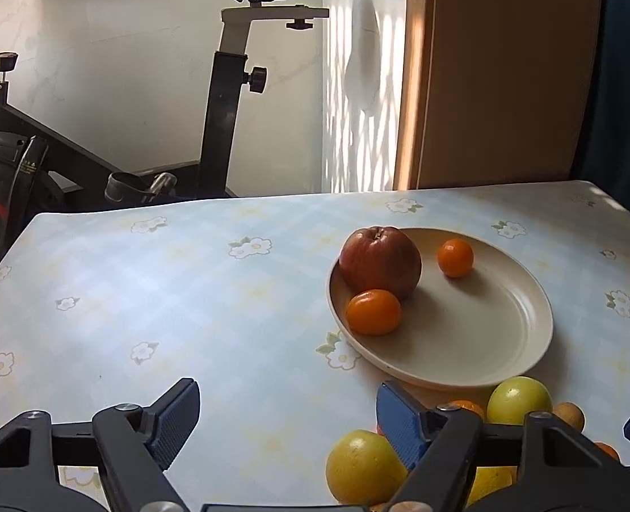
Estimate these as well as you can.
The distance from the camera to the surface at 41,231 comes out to 18.5 in.
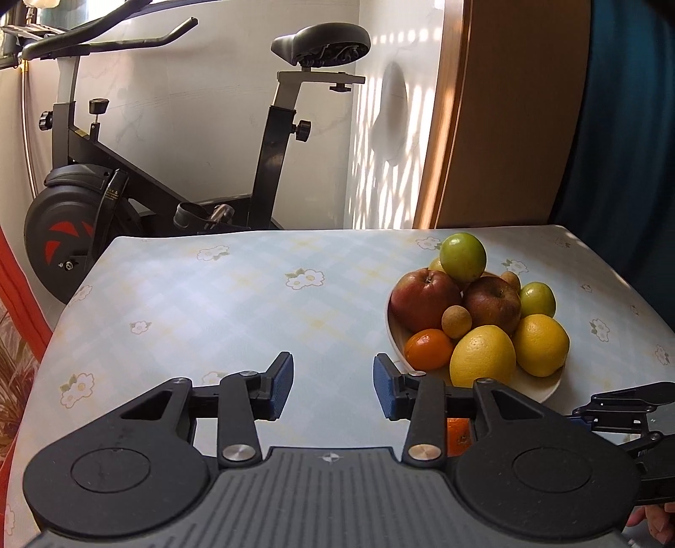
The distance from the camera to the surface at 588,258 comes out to 17.8 in.
